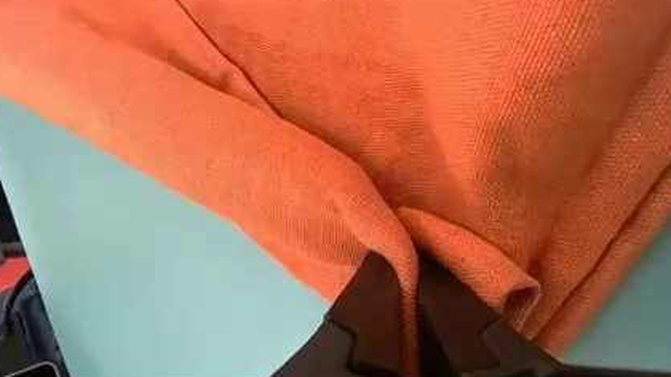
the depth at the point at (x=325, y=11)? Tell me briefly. The range from the camera to the point at (x=325, y=11) is 14.3 cm.
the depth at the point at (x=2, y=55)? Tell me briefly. The range from the camera to the point at (x=2, y=55) is 17.8 cm.
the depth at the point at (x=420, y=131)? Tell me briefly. The range from the camera to the point at (x=420, y=131) is 12.3 cm.
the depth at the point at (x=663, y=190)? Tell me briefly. The range from the camera to the point at (x=663, y=190) is 9.5 cm.
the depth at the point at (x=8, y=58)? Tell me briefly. The range from the camera to the point at (x=8, y=58) is 17.7 cm.
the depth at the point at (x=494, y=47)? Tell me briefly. The range from the camera to the point at (x=494, y=47) is 10.2 cm.
